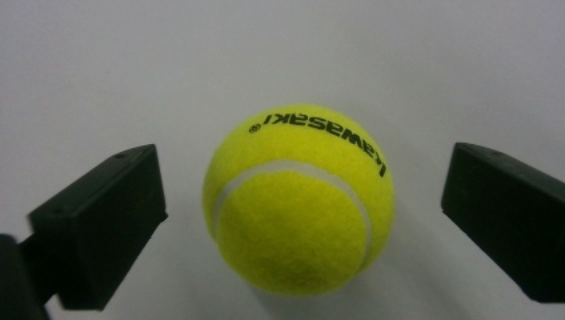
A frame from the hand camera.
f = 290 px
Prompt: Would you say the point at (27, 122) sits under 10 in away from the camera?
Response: yep

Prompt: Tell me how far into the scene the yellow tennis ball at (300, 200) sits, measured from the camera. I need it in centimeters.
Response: The yellow tennis ball at (300, 200) lies at roughly 7.8 cm from the camera.

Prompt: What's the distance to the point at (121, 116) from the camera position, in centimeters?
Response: From the lens, the point at (121, 116) is about 16.6 cm away.

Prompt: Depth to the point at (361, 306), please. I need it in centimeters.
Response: The camera is separated from the point at (361, 306) by 12.7 cm.

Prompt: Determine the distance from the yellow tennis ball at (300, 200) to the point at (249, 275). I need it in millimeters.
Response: In the real scene, the yellow tennis ball at (300, 200) and the point at (249, 275) are separated by 30 mm, point to point.

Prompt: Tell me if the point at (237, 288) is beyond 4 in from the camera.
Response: yep

